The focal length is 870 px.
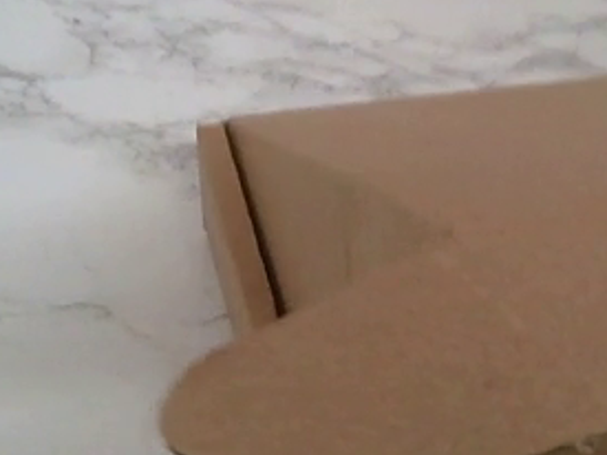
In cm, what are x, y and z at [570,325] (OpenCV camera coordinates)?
(3.0, 1.1, 9.3)

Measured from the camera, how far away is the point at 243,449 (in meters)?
0.091

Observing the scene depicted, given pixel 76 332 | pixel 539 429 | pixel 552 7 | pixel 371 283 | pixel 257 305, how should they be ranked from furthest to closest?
pixel 552 7, pixel 76 332, pixel 257 305, pixel 371 283, pixel 539 429

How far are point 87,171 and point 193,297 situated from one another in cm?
6.6

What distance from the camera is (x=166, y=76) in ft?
1.161

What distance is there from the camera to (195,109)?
1.126ft

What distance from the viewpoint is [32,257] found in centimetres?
29.2

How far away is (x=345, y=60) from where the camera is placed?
1.214ft

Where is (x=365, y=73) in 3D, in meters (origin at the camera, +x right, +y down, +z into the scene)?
(0.027, -0.064, 0.366)

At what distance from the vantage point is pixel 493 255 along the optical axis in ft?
0.364

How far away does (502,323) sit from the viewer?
0.095 m

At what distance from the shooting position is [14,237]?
0.974 ft

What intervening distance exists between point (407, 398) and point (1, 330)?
8.35 inches

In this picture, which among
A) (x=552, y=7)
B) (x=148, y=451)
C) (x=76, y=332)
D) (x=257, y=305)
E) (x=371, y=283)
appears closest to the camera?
(x=371, y=283)

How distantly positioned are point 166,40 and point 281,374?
0.945ft

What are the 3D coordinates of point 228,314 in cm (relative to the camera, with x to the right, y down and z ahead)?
(-2.3, 2.8, 28.0)

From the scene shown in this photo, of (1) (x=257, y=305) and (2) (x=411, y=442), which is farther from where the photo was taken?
(1) (x=257, y=305)

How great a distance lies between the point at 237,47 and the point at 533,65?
0.130 m

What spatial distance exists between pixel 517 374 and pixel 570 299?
0.64 inches

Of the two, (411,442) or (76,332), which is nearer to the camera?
(411,442)

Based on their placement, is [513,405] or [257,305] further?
[257,305]

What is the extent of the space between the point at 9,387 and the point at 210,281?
69mm

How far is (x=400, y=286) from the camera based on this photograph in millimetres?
108
